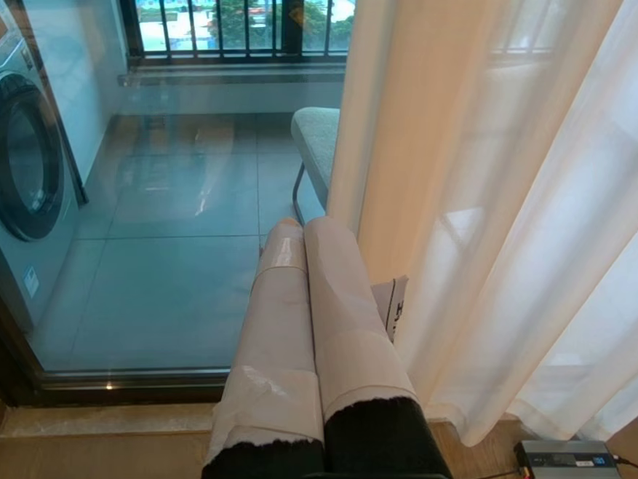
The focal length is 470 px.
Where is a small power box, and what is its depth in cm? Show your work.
Position in the image: (560, 463)
Endpoints: (518, 463), (616, 464)
Span in pixels = sqrt((616 - 518)^2 + (464 - 463)^2) = 98 px
Actual span: about 23.4 cm
Depth = focal length * actual span / span in pixels = 470 * 23.4 / 98 = 112.2 cm
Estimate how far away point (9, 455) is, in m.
1.22
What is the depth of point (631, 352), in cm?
93.6
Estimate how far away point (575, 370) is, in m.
1.07
